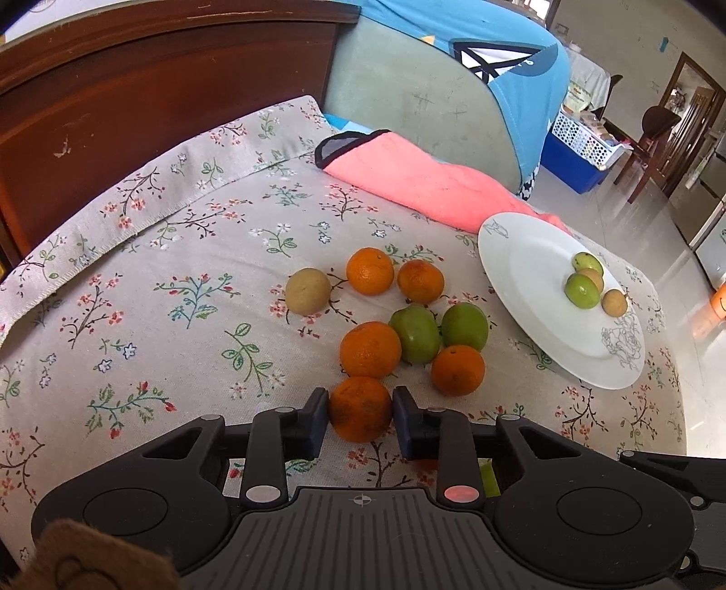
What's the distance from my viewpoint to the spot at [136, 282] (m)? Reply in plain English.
The depth is 0.19 m.
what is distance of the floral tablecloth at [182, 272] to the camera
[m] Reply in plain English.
Maybe 0.20 m.
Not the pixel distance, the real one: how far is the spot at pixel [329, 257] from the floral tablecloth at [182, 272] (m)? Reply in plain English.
About 0.10 m apart.
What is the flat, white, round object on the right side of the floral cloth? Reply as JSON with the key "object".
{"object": "plate"}
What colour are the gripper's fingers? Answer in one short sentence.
The gripper's fingers are black.
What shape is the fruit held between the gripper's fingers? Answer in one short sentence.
The fruit is round, like a ball.
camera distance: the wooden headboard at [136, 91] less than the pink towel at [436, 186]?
yes
